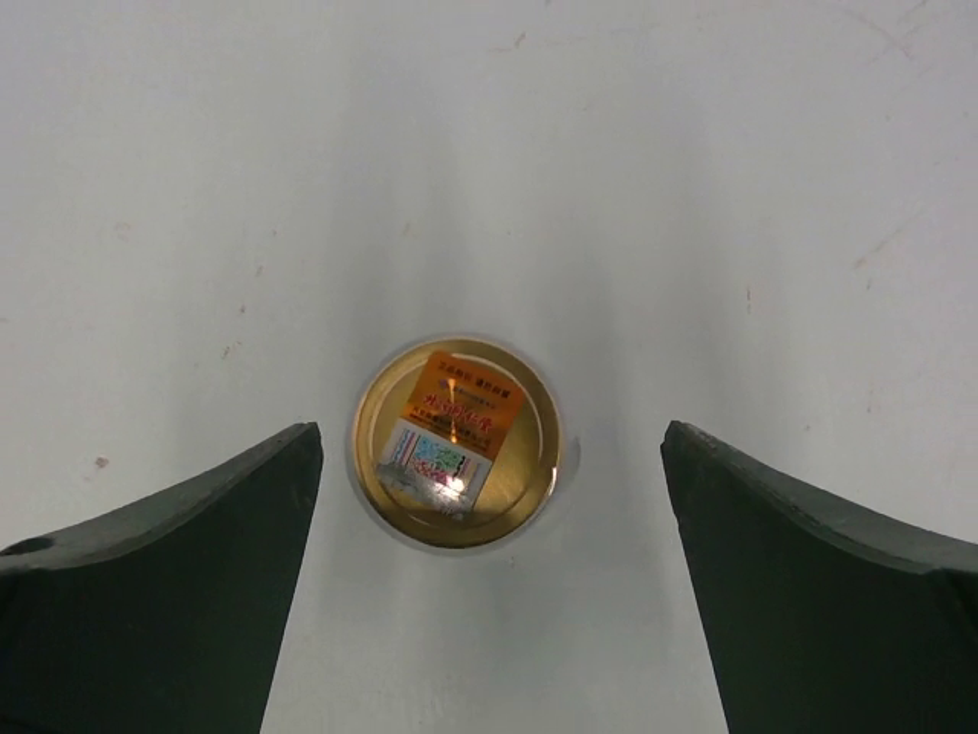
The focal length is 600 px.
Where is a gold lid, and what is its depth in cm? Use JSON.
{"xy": [511, 473], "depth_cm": 18.1}
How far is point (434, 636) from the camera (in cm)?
18.4
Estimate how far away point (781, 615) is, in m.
0.09
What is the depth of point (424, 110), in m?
0.22
